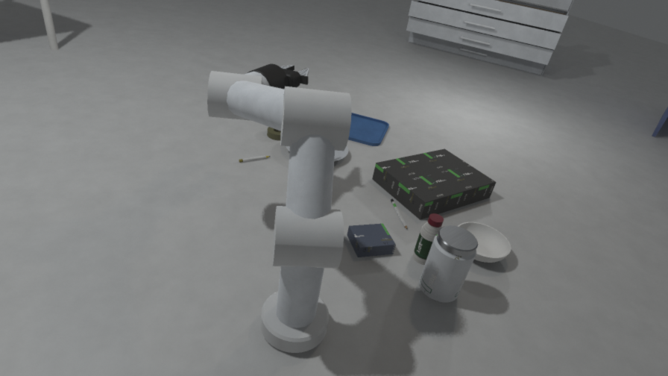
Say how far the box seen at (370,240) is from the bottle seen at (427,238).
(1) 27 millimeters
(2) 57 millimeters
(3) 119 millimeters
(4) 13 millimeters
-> (3)
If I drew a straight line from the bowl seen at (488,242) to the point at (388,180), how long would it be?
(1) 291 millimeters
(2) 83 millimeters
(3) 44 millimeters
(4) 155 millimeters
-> (1)
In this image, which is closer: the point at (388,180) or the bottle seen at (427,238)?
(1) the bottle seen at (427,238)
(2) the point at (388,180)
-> (1)
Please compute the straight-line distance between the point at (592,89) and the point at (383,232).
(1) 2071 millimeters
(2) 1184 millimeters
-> (1)
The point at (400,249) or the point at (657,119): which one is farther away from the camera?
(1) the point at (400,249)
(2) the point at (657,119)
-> (2)
